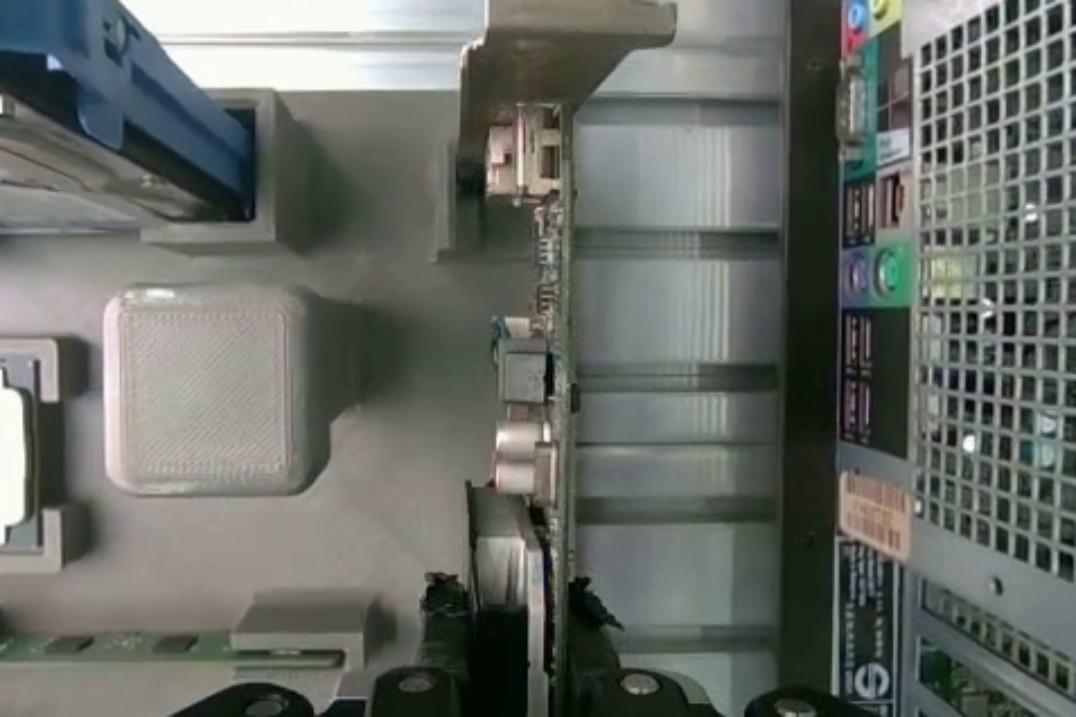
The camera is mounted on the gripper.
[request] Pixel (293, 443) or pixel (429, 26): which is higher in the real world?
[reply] pixel (293, 443)
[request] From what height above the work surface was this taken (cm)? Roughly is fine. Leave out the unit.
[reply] 26
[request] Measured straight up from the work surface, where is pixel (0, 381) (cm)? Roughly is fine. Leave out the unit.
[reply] 2
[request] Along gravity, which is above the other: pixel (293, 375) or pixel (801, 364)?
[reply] pixel (293, 375)
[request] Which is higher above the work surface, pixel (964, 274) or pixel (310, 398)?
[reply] pixel (310, 398)
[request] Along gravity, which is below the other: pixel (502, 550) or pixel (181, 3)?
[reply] pixel (181, 3)
